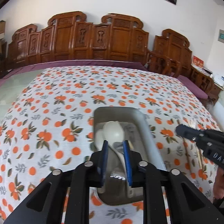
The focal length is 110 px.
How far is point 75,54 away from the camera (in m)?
1.097

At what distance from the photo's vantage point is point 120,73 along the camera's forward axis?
1.881ft

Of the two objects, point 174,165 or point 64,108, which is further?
point 64,108

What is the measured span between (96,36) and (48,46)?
633 millimetres

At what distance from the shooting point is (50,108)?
30.4 centimetres

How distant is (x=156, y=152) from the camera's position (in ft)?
0.597

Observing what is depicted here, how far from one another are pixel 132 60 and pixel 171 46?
0.652m

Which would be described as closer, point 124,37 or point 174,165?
point 174,165

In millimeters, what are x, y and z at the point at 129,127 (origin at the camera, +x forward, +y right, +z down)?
(282, 46, 42)

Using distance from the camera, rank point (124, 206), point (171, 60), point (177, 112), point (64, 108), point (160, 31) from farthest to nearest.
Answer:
point (160, 31) → point (171, 60) → point (177, 112) → point (64, 108) → point (124, 206)

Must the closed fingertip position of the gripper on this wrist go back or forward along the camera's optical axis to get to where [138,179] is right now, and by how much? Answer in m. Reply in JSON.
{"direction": "back", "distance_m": 0.069}

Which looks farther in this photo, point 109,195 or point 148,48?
point 148,48

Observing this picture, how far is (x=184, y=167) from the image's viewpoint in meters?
0.199

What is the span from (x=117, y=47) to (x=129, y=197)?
1.354 metres

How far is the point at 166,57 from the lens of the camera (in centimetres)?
73.8

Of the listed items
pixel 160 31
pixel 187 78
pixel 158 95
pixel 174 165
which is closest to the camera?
pixel 174 165

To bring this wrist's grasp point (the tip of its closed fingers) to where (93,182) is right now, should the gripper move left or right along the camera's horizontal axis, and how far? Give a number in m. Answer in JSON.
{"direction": "left", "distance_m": 0.018}

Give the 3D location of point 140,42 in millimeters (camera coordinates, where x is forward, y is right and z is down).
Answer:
(1093, 348, -893)

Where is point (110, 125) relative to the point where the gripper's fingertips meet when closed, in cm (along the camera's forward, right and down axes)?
(11.1, -0.8, -1.0)

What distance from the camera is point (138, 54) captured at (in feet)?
3.848

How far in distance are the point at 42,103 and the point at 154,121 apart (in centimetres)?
38.7

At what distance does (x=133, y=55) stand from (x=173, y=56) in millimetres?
605

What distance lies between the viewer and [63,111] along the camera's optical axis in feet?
0.997

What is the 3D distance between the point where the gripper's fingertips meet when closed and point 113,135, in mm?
107

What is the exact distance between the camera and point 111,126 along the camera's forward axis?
0.784 ft

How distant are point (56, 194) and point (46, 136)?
0.761ft

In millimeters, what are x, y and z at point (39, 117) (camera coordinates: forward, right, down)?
(270, -222, 15)
